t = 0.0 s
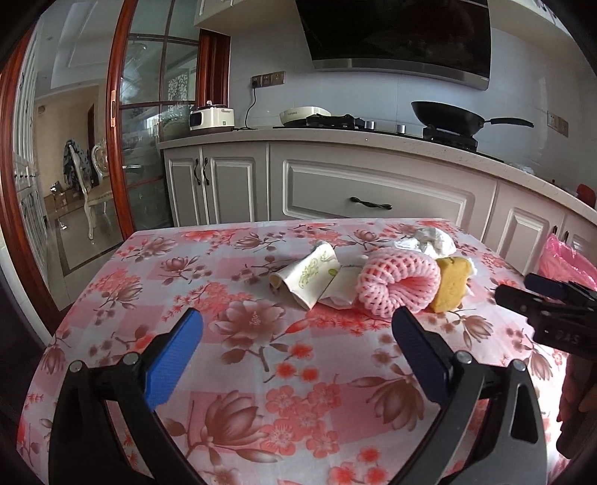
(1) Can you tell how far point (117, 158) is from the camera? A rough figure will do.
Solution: 92 centimeters
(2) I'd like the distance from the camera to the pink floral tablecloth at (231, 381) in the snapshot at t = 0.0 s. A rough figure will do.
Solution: 17 centimeters
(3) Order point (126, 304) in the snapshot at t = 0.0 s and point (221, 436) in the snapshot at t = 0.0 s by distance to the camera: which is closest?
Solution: Point (221, 436) in the snapshot at t = 0.0 s
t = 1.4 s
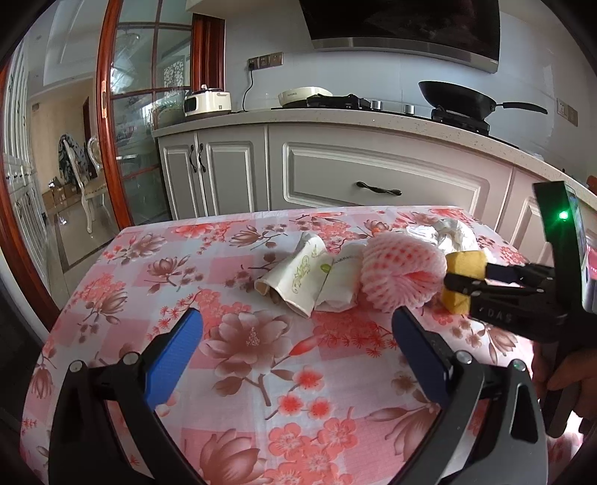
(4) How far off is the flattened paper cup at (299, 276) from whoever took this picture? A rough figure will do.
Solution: 22 centimeters
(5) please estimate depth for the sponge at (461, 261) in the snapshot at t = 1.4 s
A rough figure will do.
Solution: 20 centimeters
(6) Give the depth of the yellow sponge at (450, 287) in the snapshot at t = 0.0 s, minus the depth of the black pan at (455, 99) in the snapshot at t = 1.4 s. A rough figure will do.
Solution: -27 centimeters
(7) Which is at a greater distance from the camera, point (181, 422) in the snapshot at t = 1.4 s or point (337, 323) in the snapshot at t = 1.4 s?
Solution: Point (337, 323) in the snapshot at t = 1.4 s
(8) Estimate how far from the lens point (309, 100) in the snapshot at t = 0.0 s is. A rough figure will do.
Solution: 114 centimeters
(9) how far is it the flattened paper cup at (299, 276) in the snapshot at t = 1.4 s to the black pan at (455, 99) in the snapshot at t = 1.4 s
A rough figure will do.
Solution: 76 centimeters
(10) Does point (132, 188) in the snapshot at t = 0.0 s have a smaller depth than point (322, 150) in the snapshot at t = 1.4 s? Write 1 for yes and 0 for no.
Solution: 0
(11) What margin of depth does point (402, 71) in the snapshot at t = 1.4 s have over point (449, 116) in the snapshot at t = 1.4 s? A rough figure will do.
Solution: 23 centimeters
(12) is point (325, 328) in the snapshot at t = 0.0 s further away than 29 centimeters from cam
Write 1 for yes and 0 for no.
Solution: 0
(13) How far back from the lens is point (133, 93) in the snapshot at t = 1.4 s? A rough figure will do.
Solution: 87 centimeters
